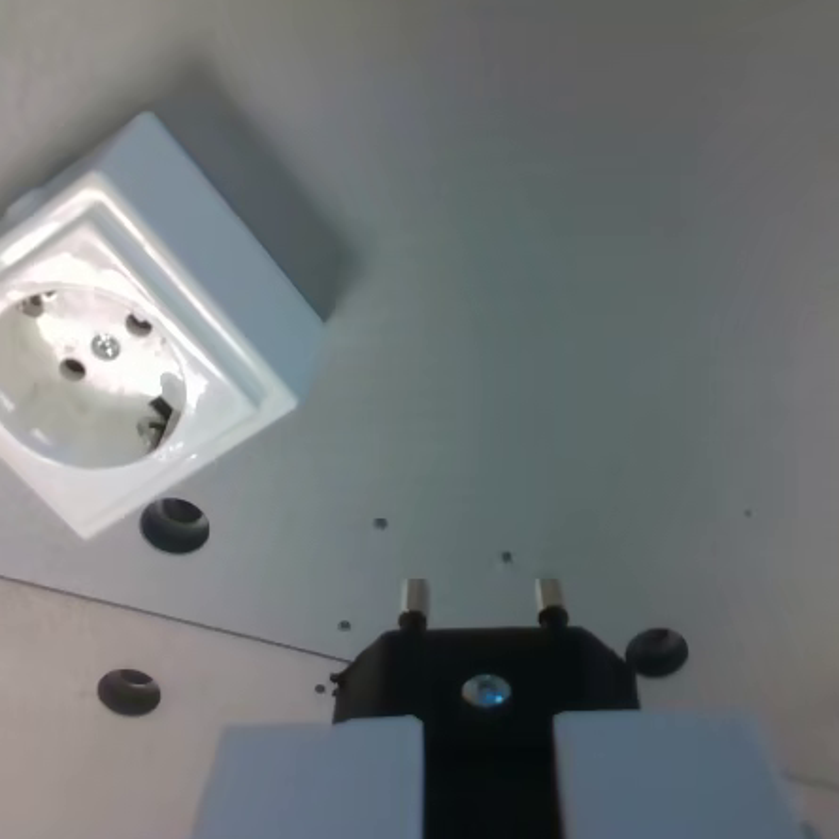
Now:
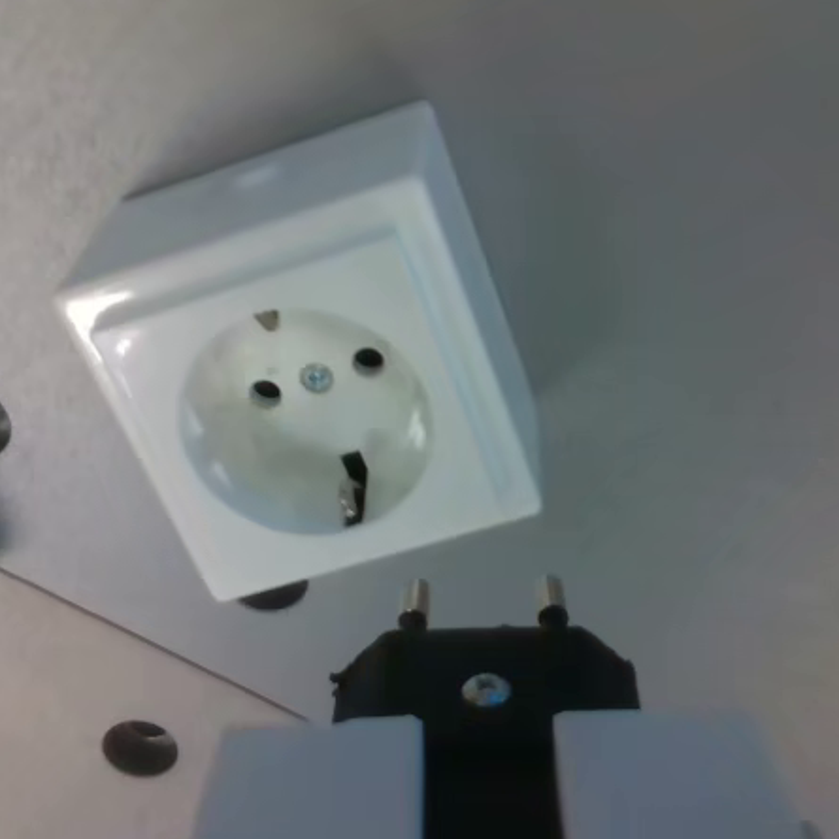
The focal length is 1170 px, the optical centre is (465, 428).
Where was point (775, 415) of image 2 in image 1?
[525, 288]
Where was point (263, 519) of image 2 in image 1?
[84, 464]
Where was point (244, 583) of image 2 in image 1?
[93, 520]
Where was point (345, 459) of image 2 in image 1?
[152, 404]
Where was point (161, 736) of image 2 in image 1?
[148, 683]
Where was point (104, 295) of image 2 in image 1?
out of view
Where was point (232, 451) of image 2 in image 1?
[51, 419]
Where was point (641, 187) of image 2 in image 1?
[341, 131]
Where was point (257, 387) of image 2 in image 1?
[65, 365]
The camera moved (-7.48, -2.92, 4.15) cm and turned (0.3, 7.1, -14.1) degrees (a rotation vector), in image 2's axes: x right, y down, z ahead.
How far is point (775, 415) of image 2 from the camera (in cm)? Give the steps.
Match in image 1: (525, 288)
Lens distortion: small
Without the rotation = (525, 288) rotated by (-0.3, -7.1, 14.1) degrees = (413, 295)
Disparity in x = 413 - 775 = -362 px
Pixels from centre = 413 - 465 = -52 px
Depth = (focal length * move right - pixels from centre * move ahead) / disparity = (1170 * (-7.48) - (-52) * 4.15) / (-362) = (-8751.6 - (-215.8)) / (-362) = -8535.8 / (-362) = 23.6 cm
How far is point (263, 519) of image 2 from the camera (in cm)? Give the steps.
Match in image 1: (84, 464)
Lens distortion: small
Without the rotation = (84, 464) rotated by (-0.3, -7.1, 14.1) degrees = (-80, 355)
Disparity in x = -80 - 263 = -343 px
Pixels from centre = -80 - 465 = -545 px
Depth = (focal length * move right - pixels from centre * move ahead) / disparity = (1170 * (-7.48) - (-545) * 4.15) / (-343) = (-8751.6 - (-2261.75)) / (-343) = -6489.85 / (-343) = 18.9 cm
